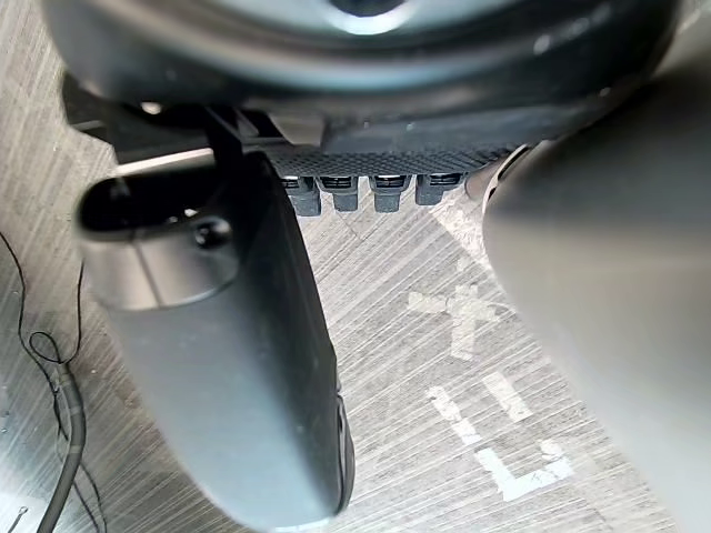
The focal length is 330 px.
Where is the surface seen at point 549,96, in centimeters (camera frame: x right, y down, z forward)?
(3.2, -3.0, 5.7)

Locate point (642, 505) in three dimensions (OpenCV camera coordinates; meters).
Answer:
(0.536, 0.444, 0.628)

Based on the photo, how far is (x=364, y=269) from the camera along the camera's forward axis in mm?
683

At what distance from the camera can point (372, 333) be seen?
2.353 ft

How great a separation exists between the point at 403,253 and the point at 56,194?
94.3cm

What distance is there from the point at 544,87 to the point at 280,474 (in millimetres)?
84

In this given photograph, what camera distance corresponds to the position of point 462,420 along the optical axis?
705 mm

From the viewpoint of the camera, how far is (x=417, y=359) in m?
0.702

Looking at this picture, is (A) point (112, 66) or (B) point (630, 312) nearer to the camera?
(A) point (112, 66)

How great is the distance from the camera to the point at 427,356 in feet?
2.274

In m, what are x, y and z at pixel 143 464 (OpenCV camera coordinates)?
(-0.698, 0.626, 1.098)

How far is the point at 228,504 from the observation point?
0.218 ft

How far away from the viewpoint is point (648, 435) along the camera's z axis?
112 millimetres

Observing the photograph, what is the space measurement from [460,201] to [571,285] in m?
0.495

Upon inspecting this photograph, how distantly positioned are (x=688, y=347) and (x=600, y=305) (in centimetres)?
2.6

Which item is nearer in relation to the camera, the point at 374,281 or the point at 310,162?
the point at 310,162

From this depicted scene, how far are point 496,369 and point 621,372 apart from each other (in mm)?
588

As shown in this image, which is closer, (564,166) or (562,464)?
(564,166)

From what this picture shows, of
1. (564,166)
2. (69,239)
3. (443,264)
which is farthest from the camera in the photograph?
(69,239)

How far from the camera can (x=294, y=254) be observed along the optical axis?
0.065 metres

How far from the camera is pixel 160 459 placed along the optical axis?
3.484 ft

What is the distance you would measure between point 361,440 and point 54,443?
4.052 ft

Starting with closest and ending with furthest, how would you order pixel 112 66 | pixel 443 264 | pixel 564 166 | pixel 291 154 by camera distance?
pixel 112 66
pixel 291 154
pixel 564 166
pixel 443 264
